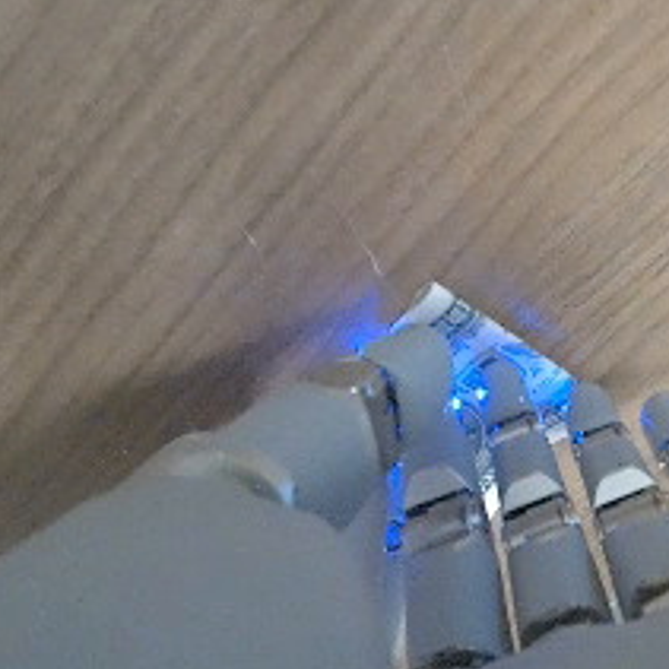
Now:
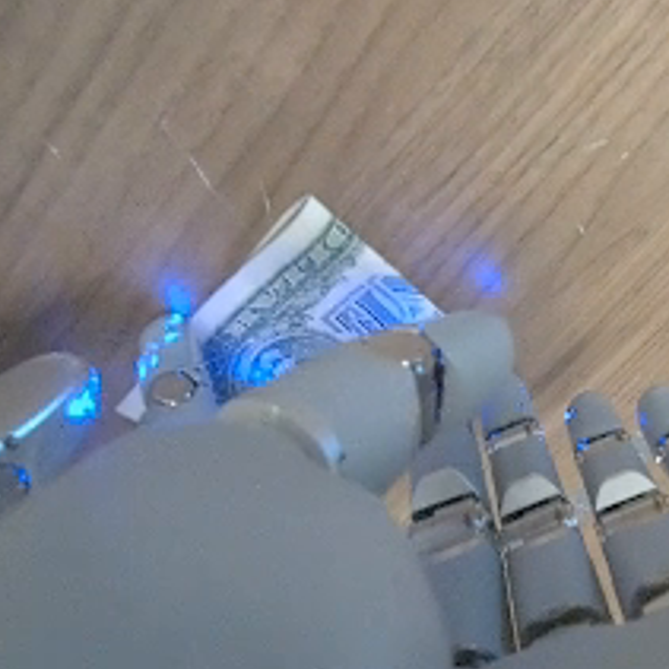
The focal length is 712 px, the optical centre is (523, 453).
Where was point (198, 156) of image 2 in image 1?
[374, 249]
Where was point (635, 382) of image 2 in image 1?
out of view
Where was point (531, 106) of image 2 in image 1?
out of view
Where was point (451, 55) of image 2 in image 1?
[613, 166]
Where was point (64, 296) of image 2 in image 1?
[238, 364]
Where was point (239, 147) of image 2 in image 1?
[411, 242]
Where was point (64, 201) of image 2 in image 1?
[253, 283]
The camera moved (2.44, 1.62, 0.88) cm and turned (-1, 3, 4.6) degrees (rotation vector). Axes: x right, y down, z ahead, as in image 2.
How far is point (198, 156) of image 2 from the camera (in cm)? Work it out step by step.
In image 1: (374, 249)
Lens distortion: small, but non-square pixels can throw off triangulation
Depth by eye ~ 15.8 cm
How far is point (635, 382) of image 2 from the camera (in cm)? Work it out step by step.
In image 1: out of view, so can't triangulate
Depth by eye ~ 25.8 cm
